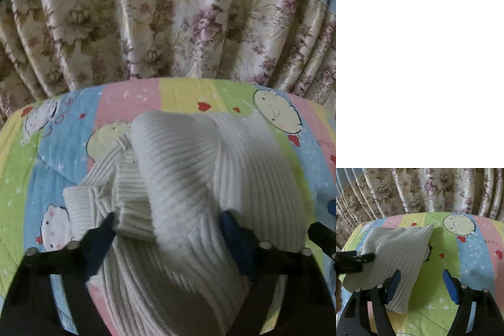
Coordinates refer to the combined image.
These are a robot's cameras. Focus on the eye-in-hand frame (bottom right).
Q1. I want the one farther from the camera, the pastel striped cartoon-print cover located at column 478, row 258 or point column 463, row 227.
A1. Point column 463, row 227, I'd say.

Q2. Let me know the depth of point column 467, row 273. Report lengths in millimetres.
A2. 173 millimetres.

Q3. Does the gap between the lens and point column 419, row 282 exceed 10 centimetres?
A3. yes

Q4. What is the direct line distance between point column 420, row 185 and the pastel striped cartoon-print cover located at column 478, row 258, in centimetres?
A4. Best guess: 56.2 centimetres.

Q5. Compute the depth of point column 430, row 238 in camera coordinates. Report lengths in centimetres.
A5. Close to 25.8 centimetres.

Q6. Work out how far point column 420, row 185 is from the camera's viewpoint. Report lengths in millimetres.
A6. 416 millimetres.

